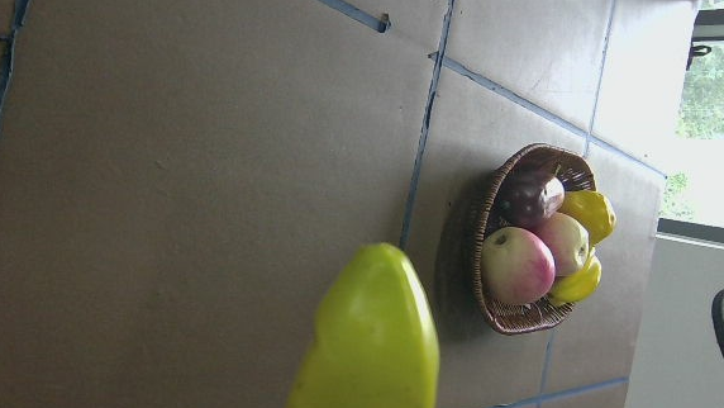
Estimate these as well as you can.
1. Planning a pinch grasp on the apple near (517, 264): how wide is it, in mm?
78 millimeters
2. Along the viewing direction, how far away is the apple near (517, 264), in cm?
Depth: 61.8 centimeters.
